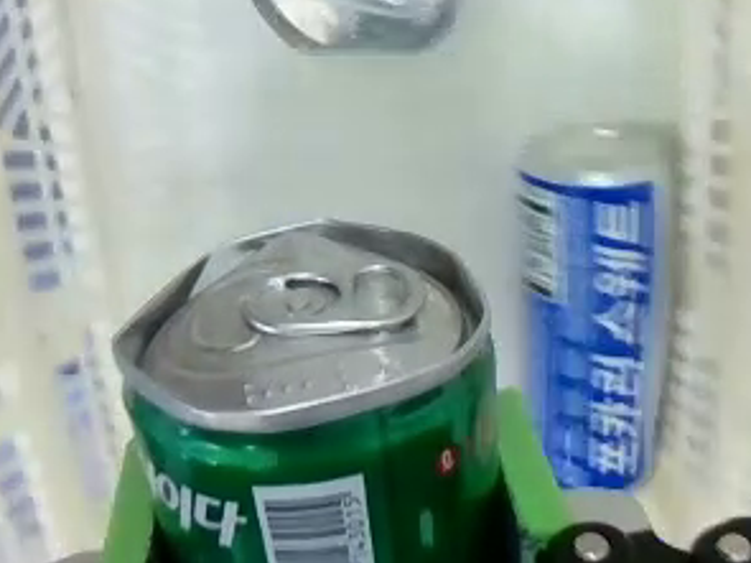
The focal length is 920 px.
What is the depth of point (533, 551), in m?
0.110
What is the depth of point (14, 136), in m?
0.305
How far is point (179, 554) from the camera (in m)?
0.119
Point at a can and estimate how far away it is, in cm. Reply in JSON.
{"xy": [311, 375], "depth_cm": 11.0}
